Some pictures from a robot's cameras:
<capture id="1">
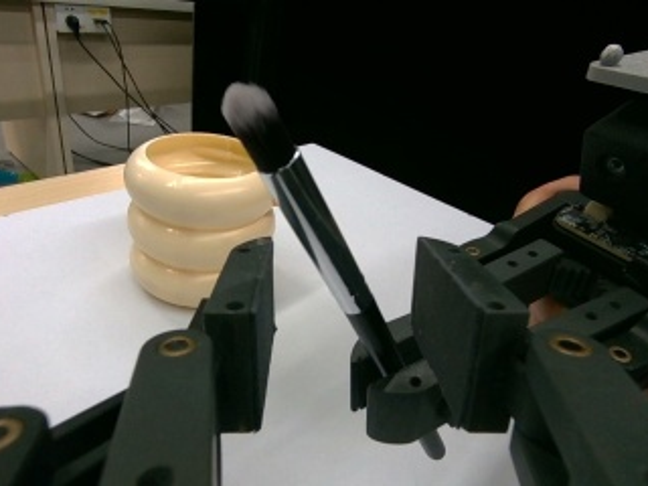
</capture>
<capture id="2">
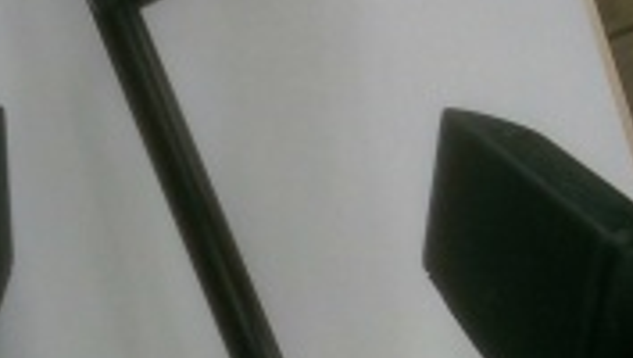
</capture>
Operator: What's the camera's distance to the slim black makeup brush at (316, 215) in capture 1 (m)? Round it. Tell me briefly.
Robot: Roughly 0.08 meters.
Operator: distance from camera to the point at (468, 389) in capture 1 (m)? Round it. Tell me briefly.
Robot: Around 0.07 meters.
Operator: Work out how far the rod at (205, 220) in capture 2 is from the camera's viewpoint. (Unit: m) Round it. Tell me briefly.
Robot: About 0.11 meters.
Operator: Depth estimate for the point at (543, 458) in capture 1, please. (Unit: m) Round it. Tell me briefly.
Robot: The depth is 0.07 meters.
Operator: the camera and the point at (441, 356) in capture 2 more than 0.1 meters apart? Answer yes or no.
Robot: Yes.
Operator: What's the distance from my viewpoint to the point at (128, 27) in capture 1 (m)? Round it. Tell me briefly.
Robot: Maybe 1.50 meters.
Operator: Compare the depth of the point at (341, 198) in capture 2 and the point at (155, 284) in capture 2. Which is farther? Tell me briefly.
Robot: Farther: the point at (341, 198) in capture 2
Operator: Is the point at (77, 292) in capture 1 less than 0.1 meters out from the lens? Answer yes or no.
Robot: No.
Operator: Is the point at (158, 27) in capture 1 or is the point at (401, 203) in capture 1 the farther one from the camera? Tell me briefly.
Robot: The point at (158, 27) in capture 1 is deeper.
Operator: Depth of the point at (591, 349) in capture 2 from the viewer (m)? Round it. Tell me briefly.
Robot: About 0.08 meters.
